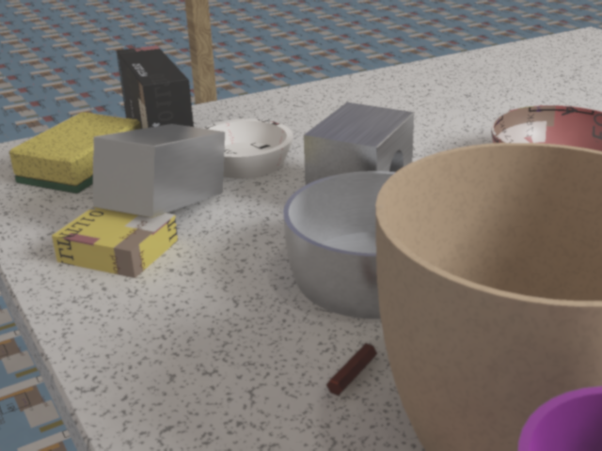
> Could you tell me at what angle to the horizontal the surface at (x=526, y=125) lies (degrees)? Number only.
63
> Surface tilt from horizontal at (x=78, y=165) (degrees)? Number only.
90
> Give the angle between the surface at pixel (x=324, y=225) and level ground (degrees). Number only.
80
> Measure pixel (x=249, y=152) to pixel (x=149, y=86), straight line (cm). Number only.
8.9
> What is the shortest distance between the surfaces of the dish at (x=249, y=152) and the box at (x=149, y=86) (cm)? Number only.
0.6
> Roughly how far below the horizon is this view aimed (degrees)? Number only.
28
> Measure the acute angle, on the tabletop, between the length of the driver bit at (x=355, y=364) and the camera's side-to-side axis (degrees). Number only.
55
